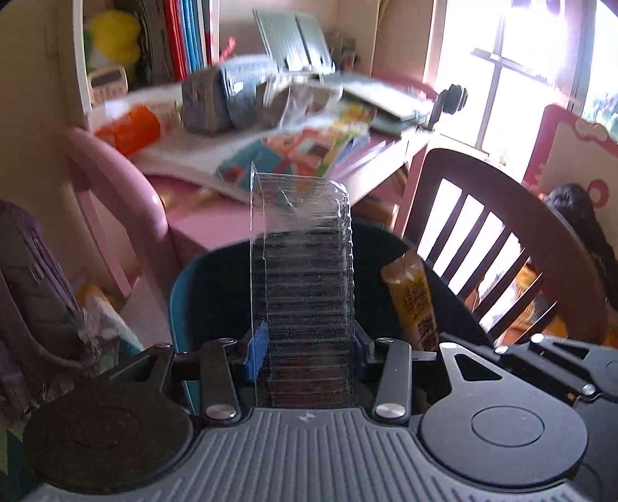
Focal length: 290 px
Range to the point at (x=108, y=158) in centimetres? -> 24.7 centimeters
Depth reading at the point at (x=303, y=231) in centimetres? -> 13.0 centimeters
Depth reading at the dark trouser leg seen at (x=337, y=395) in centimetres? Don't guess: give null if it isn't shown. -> null
